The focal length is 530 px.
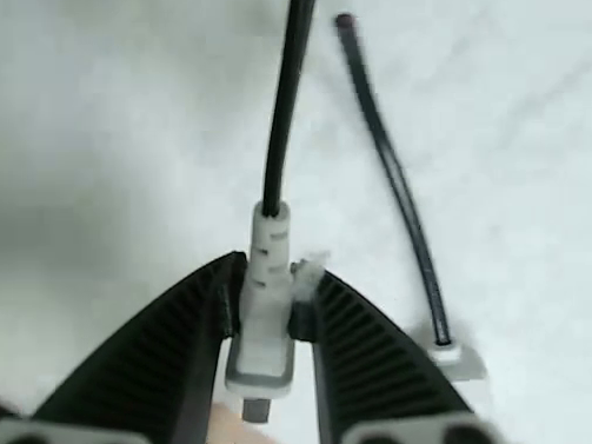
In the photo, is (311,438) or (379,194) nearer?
(379,194)

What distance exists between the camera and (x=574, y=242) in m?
0.182

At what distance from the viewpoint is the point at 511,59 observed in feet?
0.503

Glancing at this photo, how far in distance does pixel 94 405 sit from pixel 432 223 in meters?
0.125

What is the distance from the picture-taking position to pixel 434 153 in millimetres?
167

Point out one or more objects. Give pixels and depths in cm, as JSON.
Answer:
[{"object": "white plug", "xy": [456, 362], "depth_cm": 19.4}]

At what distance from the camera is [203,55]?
6.02 inches

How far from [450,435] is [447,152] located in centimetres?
10.7

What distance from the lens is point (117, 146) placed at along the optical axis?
0.166 meters

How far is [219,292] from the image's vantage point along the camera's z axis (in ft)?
0.397

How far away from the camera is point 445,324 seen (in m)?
0.190

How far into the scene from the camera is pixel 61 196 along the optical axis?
0.173 meters

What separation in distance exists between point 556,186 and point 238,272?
0.359ft

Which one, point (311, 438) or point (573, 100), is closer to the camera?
point (573, 100)

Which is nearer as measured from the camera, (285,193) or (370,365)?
(370,365)

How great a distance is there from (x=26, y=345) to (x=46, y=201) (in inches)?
2.39

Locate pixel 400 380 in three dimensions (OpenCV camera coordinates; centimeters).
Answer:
(1.8, 2.8, 9.4)

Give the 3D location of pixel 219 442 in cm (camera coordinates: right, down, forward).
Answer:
(-3.1, 9.0, 22.1)
